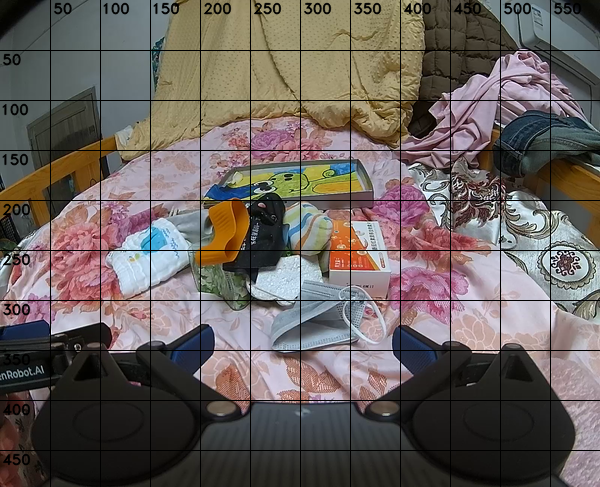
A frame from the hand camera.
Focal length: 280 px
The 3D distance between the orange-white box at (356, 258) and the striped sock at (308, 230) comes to 7 centimetres.
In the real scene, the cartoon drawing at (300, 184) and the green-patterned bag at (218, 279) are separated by 39 centimetres, point to point.
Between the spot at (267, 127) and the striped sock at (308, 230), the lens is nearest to the striped sock at (308, 230).
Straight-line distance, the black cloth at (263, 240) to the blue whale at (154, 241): 17 centimetres.
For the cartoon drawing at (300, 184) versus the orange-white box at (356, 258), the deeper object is the cartoon drawing.
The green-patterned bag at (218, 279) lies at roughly 36 centimetres from the camera.
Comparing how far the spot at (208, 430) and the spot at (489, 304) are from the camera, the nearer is the spot at (208, 430).
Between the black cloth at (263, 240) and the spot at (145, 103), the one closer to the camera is the black cloth at (263, 240).
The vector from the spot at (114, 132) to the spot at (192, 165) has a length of 110 centimetres.
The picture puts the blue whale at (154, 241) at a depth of 36 centimetres.
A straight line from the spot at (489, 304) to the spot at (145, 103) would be 170 centimetres long.
